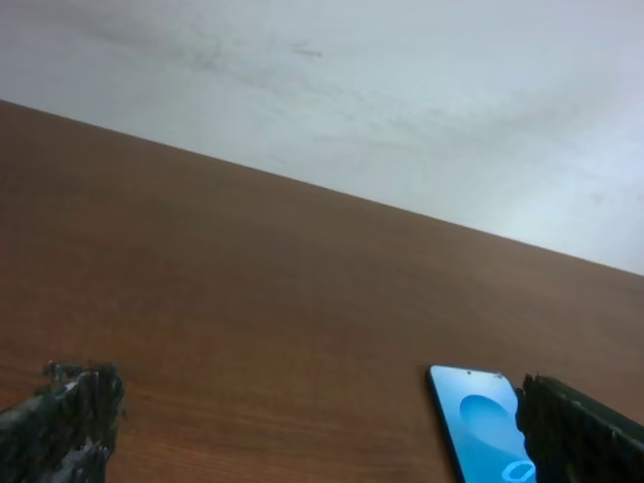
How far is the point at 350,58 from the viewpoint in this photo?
0.539 m

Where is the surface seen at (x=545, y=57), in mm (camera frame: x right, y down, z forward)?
(273, -226, 525)

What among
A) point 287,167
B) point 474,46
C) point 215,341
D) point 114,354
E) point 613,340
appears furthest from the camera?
point 287,167

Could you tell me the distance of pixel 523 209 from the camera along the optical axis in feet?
2.065

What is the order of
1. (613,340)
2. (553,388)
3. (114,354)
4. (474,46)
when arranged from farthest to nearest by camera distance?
(474,46), (613,340), (114,354), (553,388)

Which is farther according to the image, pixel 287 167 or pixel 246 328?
pixel 287 167

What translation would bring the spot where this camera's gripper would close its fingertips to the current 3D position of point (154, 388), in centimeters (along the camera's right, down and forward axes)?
(-10.9, 6.1, 18.7)

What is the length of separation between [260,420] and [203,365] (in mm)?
58

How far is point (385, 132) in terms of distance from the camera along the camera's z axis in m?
0.583

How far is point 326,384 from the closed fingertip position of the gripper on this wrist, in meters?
0.239

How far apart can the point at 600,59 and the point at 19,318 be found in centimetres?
65.3

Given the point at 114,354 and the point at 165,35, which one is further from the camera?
the point at 165,35

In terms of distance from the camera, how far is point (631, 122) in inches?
21.99

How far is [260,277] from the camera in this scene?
0.412m

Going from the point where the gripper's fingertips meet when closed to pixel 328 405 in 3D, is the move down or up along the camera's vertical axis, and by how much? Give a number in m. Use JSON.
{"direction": "down", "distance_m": 0.082}

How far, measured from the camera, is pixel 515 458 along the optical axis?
0.298 metres

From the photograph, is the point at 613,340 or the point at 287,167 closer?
the point at 613,340

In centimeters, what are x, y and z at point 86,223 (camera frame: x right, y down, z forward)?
(-22.1, -1.7, 41.0)

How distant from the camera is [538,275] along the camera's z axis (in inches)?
22.62

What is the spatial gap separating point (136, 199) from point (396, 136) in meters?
0.335

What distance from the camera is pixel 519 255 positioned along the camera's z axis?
0.613 metres

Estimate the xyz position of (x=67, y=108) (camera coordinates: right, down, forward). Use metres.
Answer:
(-0.342, -0.180, 0.587)

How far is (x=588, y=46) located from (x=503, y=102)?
4.38 inches

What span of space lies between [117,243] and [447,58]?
1.416ft

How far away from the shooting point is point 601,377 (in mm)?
421

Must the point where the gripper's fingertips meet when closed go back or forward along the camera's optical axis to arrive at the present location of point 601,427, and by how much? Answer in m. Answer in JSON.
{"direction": "back", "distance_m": 0.024}

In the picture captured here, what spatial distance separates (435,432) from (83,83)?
58.3cm
